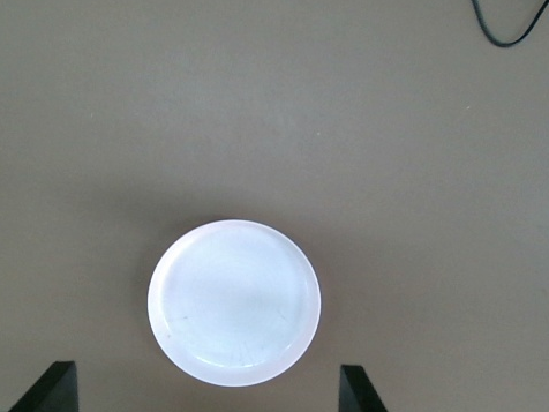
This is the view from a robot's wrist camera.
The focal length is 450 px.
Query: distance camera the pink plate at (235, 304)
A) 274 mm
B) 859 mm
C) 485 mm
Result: C)
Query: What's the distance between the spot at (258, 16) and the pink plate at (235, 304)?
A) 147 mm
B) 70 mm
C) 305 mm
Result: C)
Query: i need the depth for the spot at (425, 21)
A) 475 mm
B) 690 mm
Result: A)
